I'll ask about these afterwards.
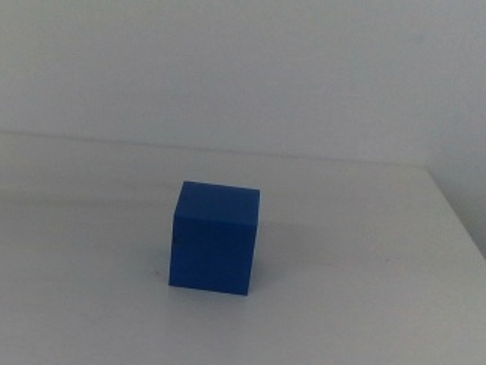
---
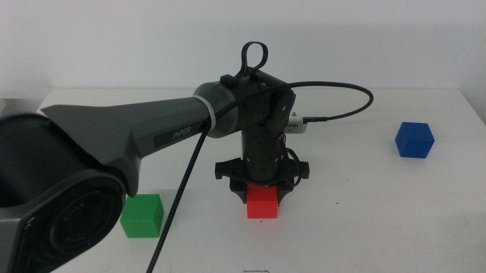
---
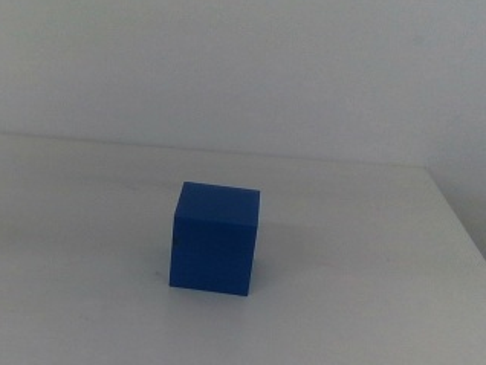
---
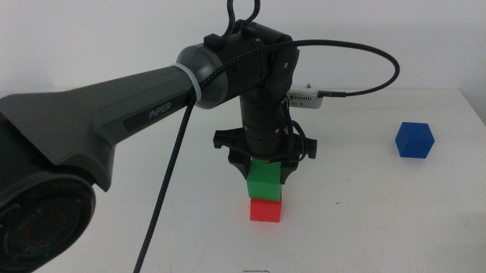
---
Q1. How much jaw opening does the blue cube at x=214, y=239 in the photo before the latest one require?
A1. 51 mm

